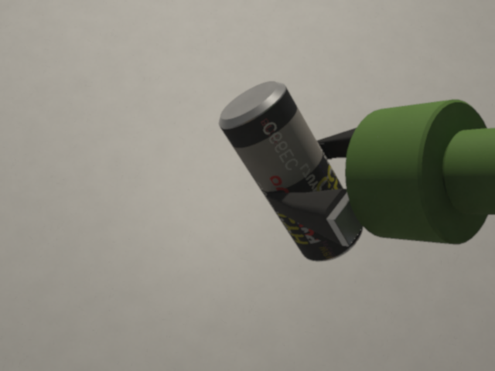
What is the distance between the camera and the surface at (128,24)? No need to be exact.
181 cm
Does the can located at (282,157) lie farther from the camera than the surface at (288,330)?
no
distance from camera to the surface at (395,231)? No need to be exact.
30 cm
What's nearer the camera in this picture, the surface at (418,2) or the surface at (333,266)?
the surface at (333,266)
